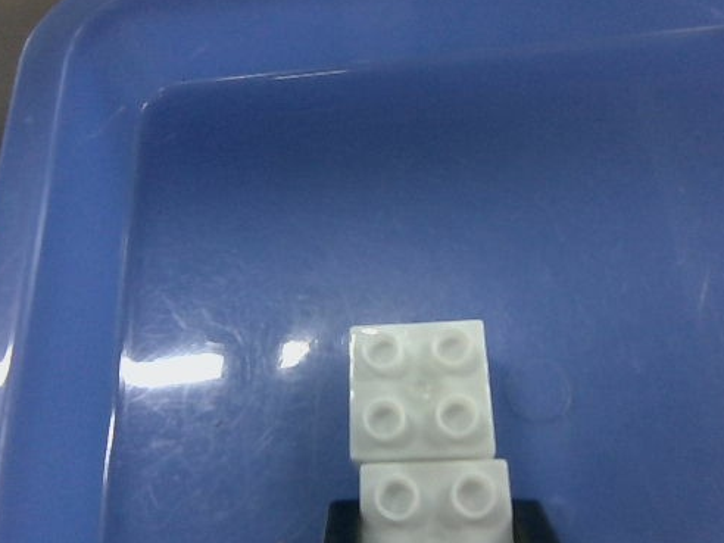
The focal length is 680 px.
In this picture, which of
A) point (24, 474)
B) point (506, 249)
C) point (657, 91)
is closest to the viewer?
point (24, 474)

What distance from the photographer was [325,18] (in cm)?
21.6

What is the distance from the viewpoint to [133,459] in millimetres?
173

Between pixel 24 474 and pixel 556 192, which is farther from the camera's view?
pixel 556 192

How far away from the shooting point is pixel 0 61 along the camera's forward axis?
0.809ft

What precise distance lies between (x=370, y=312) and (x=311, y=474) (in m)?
0.045

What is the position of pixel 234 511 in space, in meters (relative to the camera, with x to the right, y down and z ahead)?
(-0.031, 0.058, 0.164)

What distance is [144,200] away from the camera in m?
0.210

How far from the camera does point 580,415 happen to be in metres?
0.167

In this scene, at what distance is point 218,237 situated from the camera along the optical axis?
202 mm

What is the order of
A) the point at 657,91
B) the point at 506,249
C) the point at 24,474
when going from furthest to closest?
1. the point at 657,91
2. the point at 506,249
3. the point at 24,474

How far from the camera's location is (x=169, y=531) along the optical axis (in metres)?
0.164

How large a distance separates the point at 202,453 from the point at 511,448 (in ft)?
0.253

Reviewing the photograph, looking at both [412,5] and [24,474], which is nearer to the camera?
[24,474]

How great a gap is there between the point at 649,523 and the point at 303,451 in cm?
8.4

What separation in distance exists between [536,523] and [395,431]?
3.6 centimetres

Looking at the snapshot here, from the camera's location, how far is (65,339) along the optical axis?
0.570 feet

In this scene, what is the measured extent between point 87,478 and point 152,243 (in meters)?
0.069

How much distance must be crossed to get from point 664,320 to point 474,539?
0.262 feet

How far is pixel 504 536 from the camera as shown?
0.138 m

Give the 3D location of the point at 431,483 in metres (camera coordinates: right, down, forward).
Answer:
(0.015, 0.045, 0.145)

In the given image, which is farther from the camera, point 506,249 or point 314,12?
point 314,12

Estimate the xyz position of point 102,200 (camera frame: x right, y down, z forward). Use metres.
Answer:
(-0.075, -0.020, 0.202)
